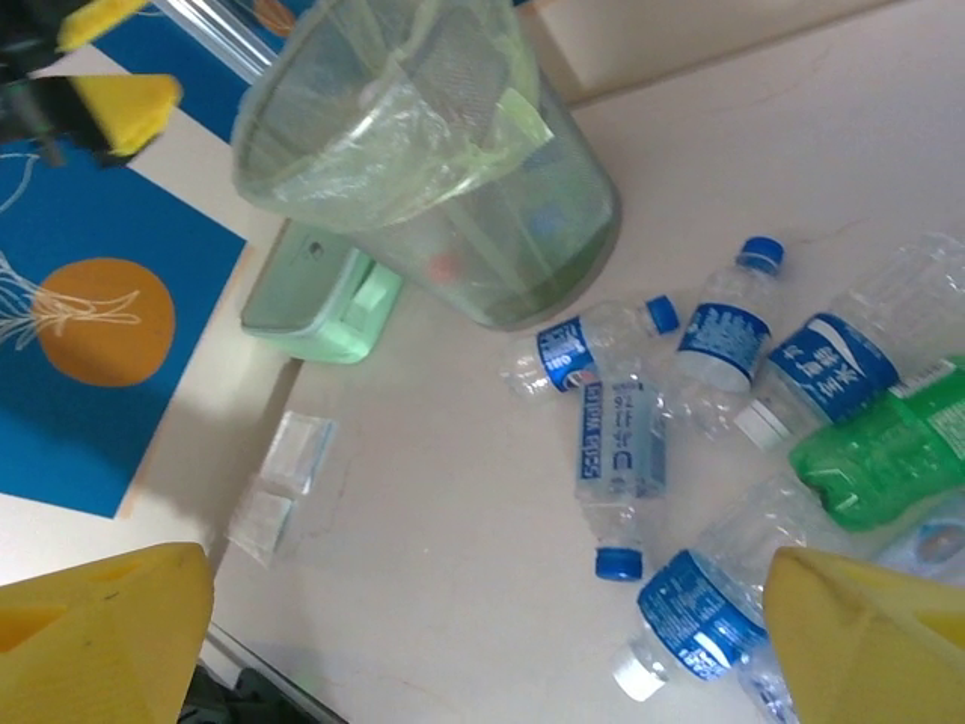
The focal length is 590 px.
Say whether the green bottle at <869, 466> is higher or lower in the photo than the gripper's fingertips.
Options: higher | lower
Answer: higher
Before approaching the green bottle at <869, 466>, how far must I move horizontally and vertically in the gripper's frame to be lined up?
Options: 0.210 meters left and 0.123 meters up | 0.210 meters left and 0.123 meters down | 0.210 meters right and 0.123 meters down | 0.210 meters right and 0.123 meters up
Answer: 0.210 meters right and 0.123 meters down
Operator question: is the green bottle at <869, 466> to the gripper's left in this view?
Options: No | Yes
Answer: No
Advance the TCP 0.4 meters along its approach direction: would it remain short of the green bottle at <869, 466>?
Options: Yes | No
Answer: No
